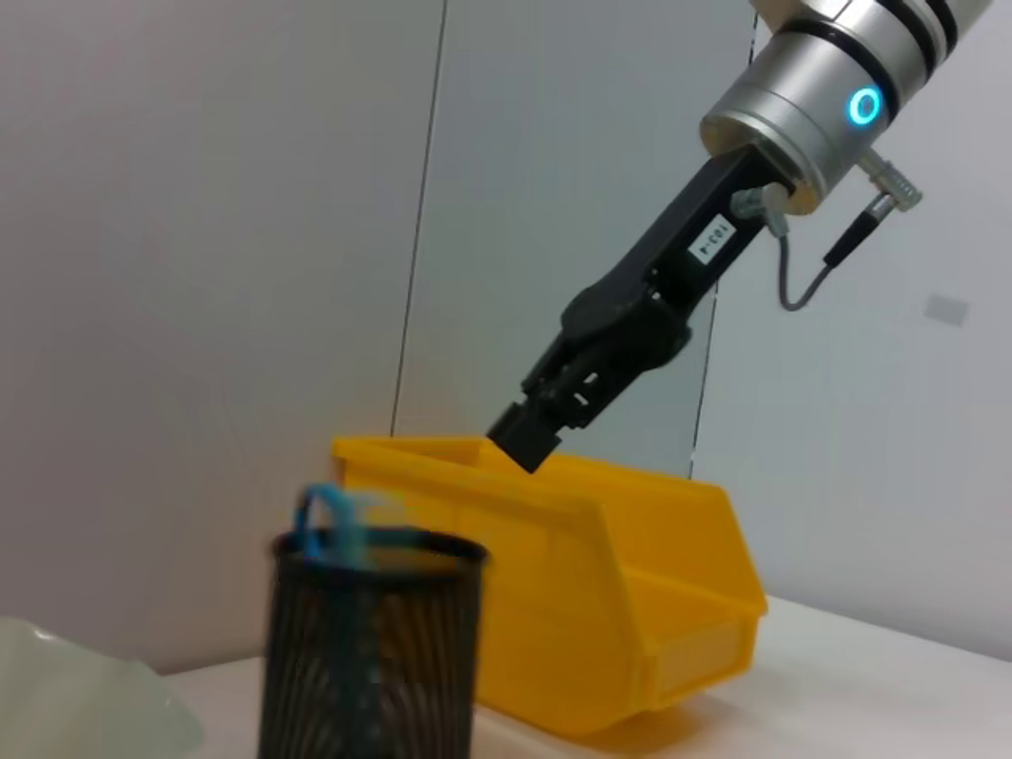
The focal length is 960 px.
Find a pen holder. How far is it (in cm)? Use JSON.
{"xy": [370, 641], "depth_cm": 32.1}
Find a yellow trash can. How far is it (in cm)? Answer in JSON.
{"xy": [626, 601], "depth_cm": 42.8}
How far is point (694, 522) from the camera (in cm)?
54.1
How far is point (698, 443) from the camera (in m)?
0.873
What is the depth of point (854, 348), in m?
0.802
